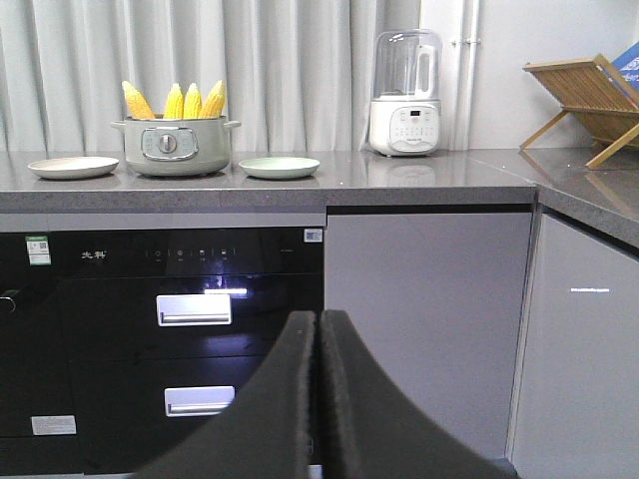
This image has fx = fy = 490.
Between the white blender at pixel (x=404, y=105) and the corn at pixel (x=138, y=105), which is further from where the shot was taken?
white blender
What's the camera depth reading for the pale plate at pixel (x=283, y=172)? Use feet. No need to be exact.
4
